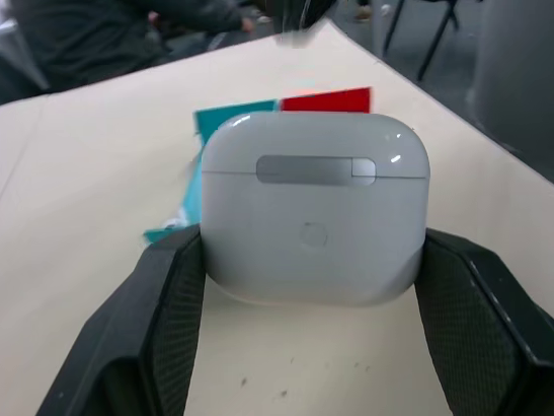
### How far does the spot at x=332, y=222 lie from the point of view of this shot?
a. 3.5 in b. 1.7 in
a

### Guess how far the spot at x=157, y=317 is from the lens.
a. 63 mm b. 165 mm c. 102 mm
a

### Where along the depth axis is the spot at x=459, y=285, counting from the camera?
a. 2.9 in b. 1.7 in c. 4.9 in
a

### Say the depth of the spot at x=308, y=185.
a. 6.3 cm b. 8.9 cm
b

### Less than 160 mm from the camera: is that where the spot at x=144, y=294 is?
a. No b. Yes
b

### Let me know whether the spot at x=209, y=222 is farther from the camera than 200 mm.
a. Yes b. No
b

